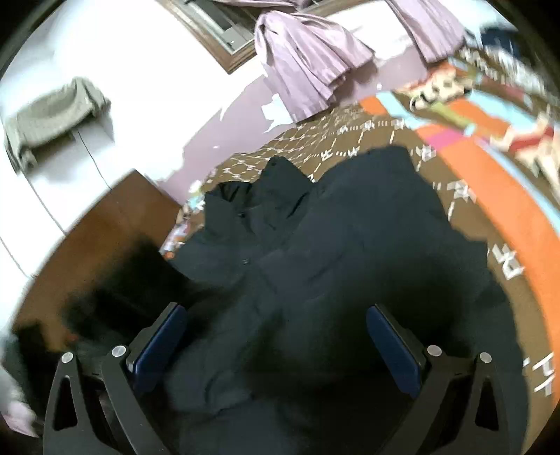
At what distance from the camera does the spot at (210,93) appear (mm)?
Around 856 millimeters.
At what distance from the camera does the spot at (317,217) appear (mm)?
Around 243 millimeters.
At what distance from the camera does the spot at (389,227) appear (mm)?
Around 172 millimeters.
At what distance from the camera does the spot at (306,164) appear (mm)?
Around 436 millimeters.
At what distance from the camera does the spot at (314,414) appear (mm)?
Around 100 millimeters.
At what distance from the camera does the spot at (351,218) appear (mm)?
Around 212 millimeters.
